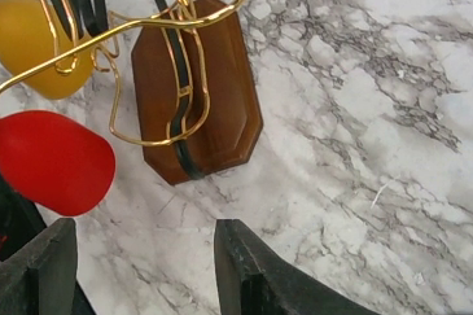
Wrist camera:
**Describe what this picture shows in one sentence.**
A black gripper is over a white and grey marbled surface, near a gold wire frame above a brown board, with a red and a yellow object at the left.

**Horizontal alignment with the rack at <92, 18> requires moving which way, left or right?**
Left

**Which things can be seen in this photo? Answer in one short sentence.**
There is a gold wire frame, a brown board with angled corners, a rounded red object, a yellow object and black gripper fingers on a marbled surface.

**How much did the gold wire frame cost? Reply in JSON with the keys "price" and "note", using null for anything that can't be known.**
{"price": null, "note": "The photo can't tell what the gold wire frame cost."}

**By how much should the gripper move forward to bring its tips level with the rack at <92, 18>? (in centimetres)**
24.1 centimeters

